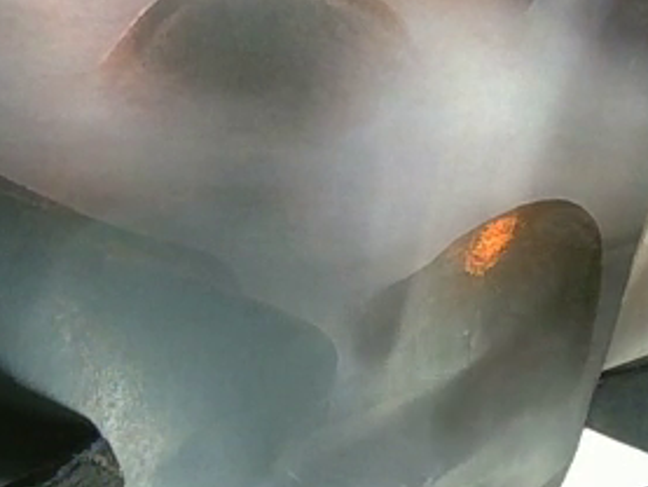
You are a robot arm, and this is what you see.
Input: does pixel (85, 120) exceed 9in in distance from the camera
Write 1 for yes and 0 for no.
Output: 0
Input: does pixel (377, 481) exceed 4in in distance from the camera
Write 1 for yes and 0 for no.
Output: 1
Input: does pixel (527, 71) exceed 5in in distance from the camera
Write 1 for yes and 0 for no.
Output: 1
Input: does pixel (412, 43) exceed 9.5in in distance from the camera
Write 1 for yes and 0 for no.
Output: 0
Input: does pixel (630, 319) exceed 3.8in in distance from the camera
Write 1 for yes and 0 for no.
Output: 1
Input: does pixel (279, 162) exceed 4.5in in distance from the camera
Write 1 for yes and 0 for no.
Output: 1
